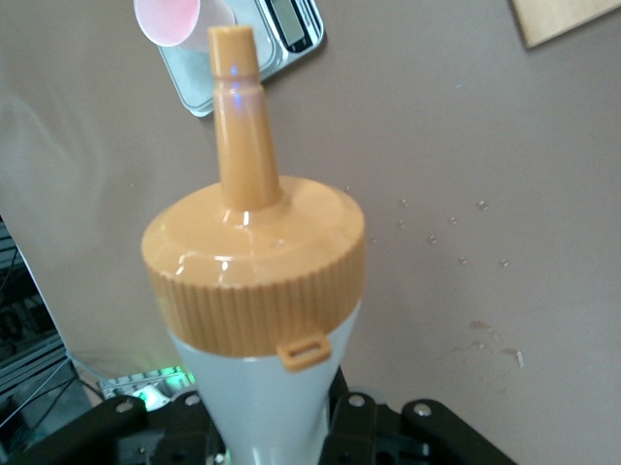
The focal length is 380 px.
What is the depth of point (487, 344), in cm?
44.9
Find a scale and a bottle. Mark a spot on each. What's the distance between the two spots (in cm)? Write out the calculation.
Scale: pixel (287, 26), depth ≈ 42.6 cm
Bottle: pixel (255, 257), depth ≈ 8.3 cm
Difference in the image plane ≈ 24.3 cm
Depth difference = 42.6 − 8.3 = 34.3 cm
Total distance = √(difference in the image plane² + depth difference²) = √(24.3² + 34.3²) = 42.0 cm
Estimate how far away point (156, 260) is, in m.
0.080
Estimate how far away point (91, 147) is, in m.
0.597
